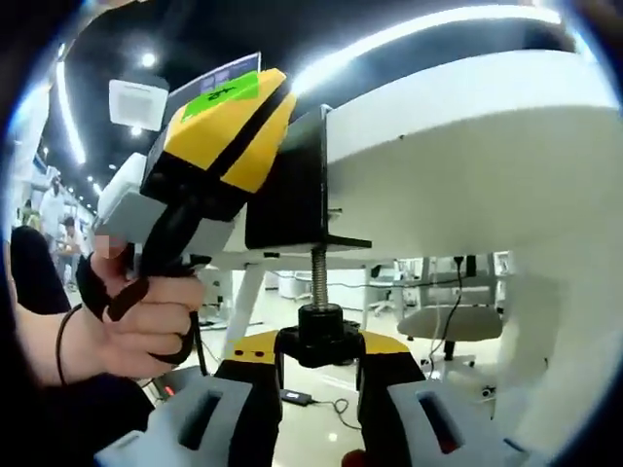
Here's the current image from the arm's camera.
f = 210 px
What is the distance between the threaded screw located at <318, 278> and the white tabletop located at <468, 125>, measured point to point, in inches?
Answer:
About 3.3 inches, straight-line.
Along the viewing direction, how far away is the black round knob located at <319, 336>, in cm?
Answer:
Close to 8.5 centimetres.
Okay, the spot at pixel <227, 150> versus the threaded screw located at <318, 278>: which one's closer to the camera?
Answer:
That's the spot at pixel <227, 150>.
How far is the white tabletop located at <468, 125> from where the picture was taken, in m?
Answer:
Approximately 0.039 metres.
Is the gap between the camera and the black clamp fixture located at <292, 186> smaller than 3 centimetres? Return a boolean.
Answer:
False
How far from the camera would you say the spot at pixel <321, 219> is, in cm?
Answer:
The depth is 6.5 centimetres.
